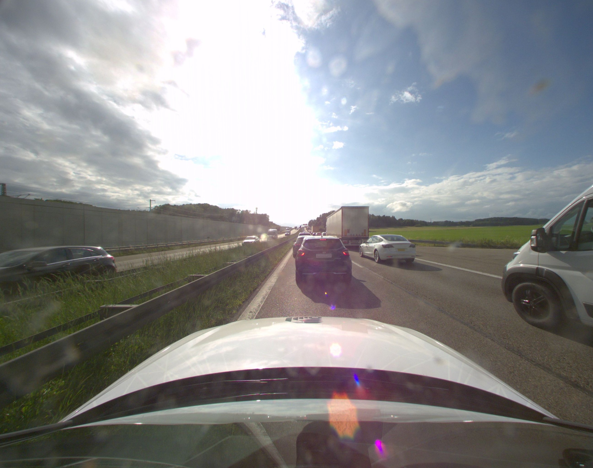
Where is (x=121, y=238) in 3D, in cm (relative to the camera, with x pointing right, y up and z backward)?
(-2441, -82, -3026)

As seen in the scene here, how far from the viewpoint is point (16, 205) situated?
63.1 feet

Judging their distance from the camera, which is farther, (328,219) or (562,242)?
(328,219)

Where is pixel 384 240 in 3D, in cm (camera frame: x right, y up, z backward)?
(419, -36, -1103)

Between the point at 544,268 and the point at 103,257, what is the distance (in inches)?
435

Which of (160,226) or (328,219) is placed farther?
(160,226)

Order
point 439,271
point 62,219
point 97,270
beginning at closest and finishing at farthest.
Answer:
point 97,270 → point 439,271 → point 62,219

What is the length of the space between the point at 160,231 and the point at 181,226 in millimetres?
6653

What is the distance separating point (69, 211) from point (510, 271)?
34639 millimetres

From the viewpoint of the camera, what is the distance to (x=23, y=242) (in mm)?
19641

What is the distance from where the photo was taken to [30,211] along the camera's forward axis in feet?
66.4

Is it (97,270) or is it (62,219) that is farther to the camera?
(62,219)

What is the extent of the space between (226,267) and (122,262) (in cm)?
235

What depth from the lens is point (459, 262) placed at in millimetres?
10814

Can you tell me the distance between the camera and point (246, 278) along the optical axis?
630cm

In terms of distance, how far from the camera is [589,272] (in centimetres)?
287

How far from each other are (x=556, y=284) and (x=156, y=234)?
44.2 m

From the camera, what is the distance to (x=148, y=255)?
6057mm

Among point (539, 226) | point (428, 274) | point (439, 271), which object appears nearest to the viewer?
point (539, 226)

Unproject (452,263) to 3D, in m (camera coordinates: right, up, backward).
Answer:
(7.13, -1.44, -10.40)

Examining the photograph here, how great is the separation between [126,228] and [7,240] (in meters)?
12.5

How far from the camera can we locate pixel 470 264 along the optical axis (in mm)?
10034

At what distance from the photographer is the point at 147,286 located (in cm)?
374
